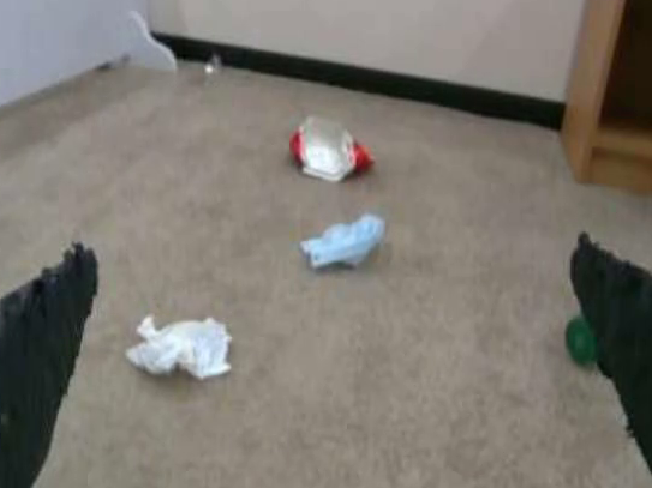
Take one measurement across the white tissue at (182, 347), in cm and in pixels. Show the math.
Real size ~ 9.6 cm
Edge pixels: (136, 346), (227, 349)
Size in the image = sqrt((227 - 136)**2 + (349 - 346)**2) = 91 px
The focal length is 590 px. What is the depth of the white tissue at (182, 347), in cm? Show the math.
Depth = focal length * real size / size in the image = 590 * 9.6 / 91 = 62.2 cm
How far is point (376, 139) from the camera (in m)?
1.254
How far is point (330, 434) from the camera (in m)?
0.562
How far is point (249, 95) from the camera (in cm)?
143.7
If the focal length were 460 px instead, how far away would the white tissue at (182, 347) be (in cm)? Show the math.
Depth = focal length * real size / size in the image = 460 * 9.6 / 91 = 48.5 cm
